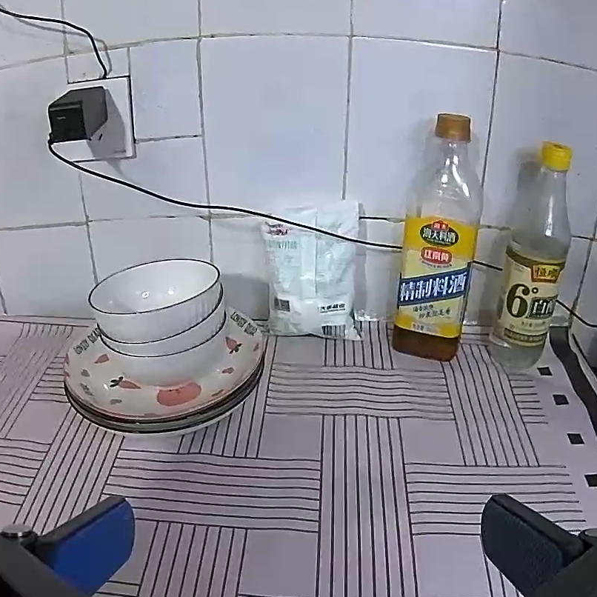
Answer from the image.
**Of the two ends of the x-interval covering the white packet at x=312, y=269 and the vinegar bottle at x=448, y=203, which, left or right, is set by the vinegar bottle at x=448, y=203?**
right

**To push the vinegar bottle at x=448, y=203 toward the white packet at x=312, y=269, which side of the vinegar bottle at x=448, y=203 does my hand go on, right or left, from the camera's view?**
right

